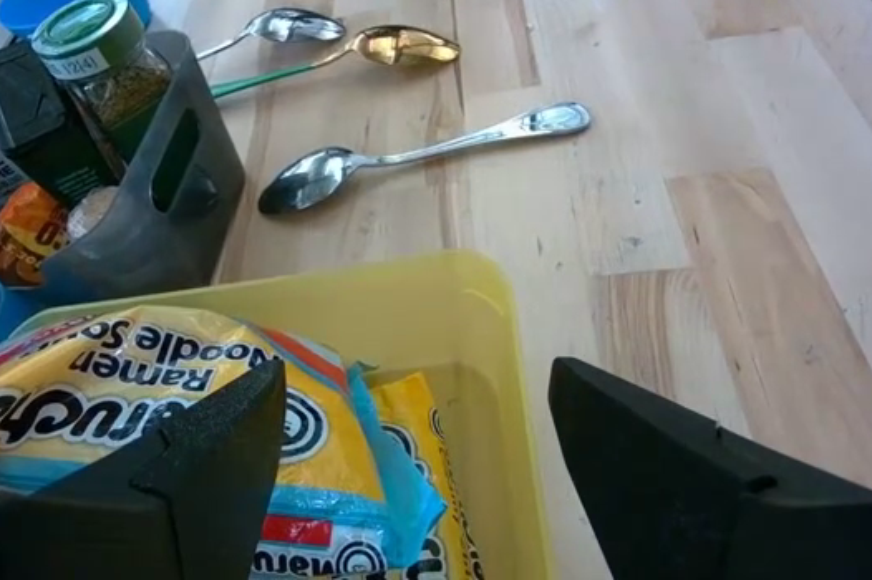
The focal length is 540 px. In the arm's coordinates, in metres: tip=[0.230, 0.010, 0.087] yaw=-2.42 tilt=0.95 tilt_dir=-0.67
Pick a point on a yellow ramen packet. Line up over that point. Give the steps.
Yellow ramen packet: pixel (460, 557)
Spot straight below the gripper: (470, 493)
Error right in the image ~ -0.003 m
Error up in the image ~ -0.024 m
Image right, in the arm's axes = (cos(yaw), sin(yaw)) = (cos(-2.42), sin(-2.42)) = (-0.751, -0.661)
Image up, in the arm's axes = (-sin(yaw), cos(yaw)) = (0.661, -0.751)
Move = error right * image right + error up * image up = -0.003 * (-0.751, -0.661) + (-0.024) * (0.661, -0.751) = (-0.014, 0.020) m
Target = tip + move = (0.230, 0.010) + (-0.014, 0.020) = (0.216, 0.030) m
Distance to move = sqrt((-0.014)**2 + 0.020**2) = 0.024 m
Lined up to begin with (within 0.02 m)? 0.024 >= 0.02, so no
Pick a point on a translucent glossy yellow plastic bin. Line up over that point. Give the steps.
Translucent glossy yellow plastic bin: pixel (408, 314)
Spot straight below the gripper: (470, 493)
Error right in the image ~ -0.013 m
Error up in the image ~ 0.055 m
Image right, in the arm's axes = (cos(yaw), sin(yaw)) = (cos(-2.42), sin(-2.42)) = (-0.751, -0.661)
Image up, in the arm's axes = (-sin(yaw), cos(yaw)) = (0.661, -0.751)
Move = error right * image right + error up * image up = -0.013 * (-0.751, -0.661) + 0.055 * (0.661, -0.751) = (0.046, -0.033) m
Target = tip + move = (0.230, 0.010) + (0.046, -0.033) = (0.276, -0.023) m
Distance to move = sqrt(0.046**2 + (-0.033)**2) = 0.057 m
Lined up to begin with (within 0.02 m)? 0.057 >= 0.02, so no
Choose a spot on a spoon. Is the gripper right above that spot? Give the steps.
Spoon: pixel (309, 181)
Spot straight below the gripper: (470, 493)
Error right in the image ~ -0.069 m
Error up in the image ~ 0.162 m
Image right, in the arm's axes = (cos(yaw), sin(yaw)) = (cos(-2.42), sin(-2.42)) = (-0.751, -0.661)
Image up, in the arm's axes = (-sin(yaw), cos(yaw)) = (0.661, -0.751)
Move = error right * image right + error up * image up = -0.069 * (-0.751, -0.661) + 0.162 * (0.661, -0.751) = (0.159, -0.076) m
Target = tip + move = (0.230, 0.010) + (0.159, -0.076) = (0.389, -0.066) m
Distance to move = sqrt(0.159**2 + (-0.076)**2) = 0.176 m
Lined up (within 0.02 m)? 0.176 >= 0.02, so no
